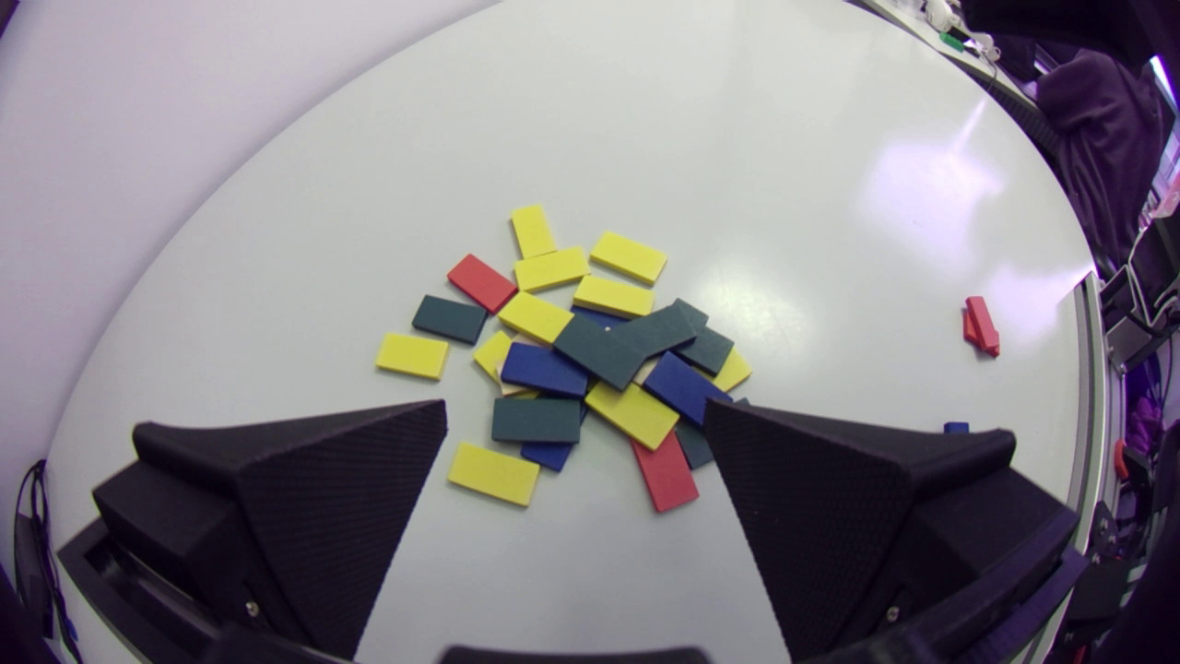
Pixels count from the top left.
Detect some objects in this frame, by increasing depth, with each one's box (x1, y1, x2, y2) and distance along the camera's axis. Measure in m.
- red rectangular block: [631, 432, 699, 513]; 0.181 m
- yellow rectangular block: [448, 442, 539, 507]; 0.186 m
- yellow rectangular block: [584, 382, 678, 450]; 0.193 m
- dark green rectangular block: [491, 397, 581, 444]; 0.194 m
- blue rectangular block: [643, 352, 732, 426]; 0.195 m
- dark green rectangular block: [553, 314, 645, 390]; 0.199 m
- blue rectangular block: [500, 343, 587, 398]; 0.202 m
- yellow rectangular block: [694, 348, 752, 392]; 0.204 m
- yellow rectangular block: [472, 330, 512, 383]; 0.219 m
- yellow rectangular block: [376, 333, 449, 380]; 0.221 m
- yellow rectangular block: [498, 291, 572, 344]; 0.225 m
- yellow rectangular block: [573, 275, 655, 318]; 0.226 m
- dark green rectangular block: [411, 295, 487, 344]; 0.231 m
- red rectangular block: [447, 254, 517, 314]; 0.240 m
- yellow rectangular block: [590, 231, 667, 286]; 0.241 m
- yellow rectangular block: [514, 246, 590, 292]; 0.244 m
- yellow rectangular block: [512, 205, 556, 258]; 0.261 m

